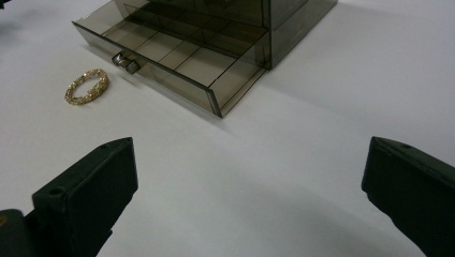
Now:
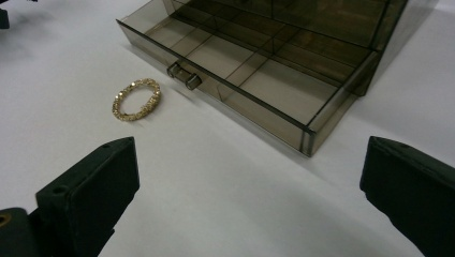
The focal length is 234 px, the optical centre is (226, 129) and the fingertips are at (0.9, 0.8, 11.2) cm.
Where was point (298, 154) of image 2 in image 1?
[213, 116]
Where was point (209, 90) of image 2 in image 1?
[148, 74]
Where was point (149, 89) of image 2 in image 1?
[99, 78]
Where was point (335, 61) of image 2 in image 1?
[246, 42]
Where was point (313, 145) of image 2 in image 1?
[222, 106]
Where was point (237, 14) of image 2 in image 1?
[181, 13]
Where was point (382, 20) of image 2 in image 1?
[263, 2]
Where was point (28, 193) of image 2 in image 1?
out of view
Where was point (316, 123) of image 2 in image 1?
[216, 86]
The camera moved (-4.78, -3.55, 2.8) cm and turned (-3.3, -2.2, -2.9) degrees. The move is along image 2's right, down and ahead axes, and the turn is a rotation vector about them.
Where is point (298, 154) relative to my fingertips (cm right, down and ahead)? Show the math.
Same point in image 1: (213, 116)
Lens distortion: small
With the camera's turn undone = (213, 116) rotated by (3.3, 2.2, 2.9) degrees = (223, 102)
Shift in x = 223 - 298 = -75 px
Pixels from centre = 223 - 226 = -3 px
Depth = (focal length * move right - pixels from centre * move ahead) / shift = (234 * (-4.78) - (-3) * 2.8) / (-75) = (-1118.52 - (-8.4)) / (-75) = -1110.12 / (-75) = 14.8 cm
Right of the camera = (x - centre x) * depth / focal length = (298 - 226) * 14.8 / 234 = 4.6 cm
Down from the camera = (y - centre y) * depth / focal length = (154 - 129) * 14.8 / 234 = 1.6 cm
Offset = (right, down, depth) - fingertips = (4.6, 1.6, 14.8) - (0.9, 0.8, 11.2) = (3.7, 0.8, 3.6) cm
Between the fingers? no
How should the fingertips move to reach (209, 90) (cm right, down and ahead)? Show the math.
Same point in image 1: (148, 74)
Lens distortion: small
With the camera's turn undone = (148, 74) rotated by (3.3, 2.2, 2.9) degrees = (160, 57)
Shift in x = 160 - 209 = -49 px
Pixels from centre = 160 - 226 = -66 px
Depth = (focal length * move right - pixels from centre * move ahead) / shift = (234 * (-4.78) - (-66) * 2.8) / (-49) = (-1118.52 - (-184.8)) / (-49) = -933.72 / (-49) = 19.1 cm
Right of the camera = (x - centre x) * depth / focal length = (209 - 226) * 19.1 / 234 = -1.4 cm
Down from the camera = (y - centre y) * depth / focal length = (90 - 129) * 19.1 / 234 = -3.2 cm
Offset = (right, down, depth) - fingertips = (-1.4, -3.2, 19.1) - (0.9, 0.8, 11.2) = (-2.3, -4.0, 7.9) cm
Between the fingers? no
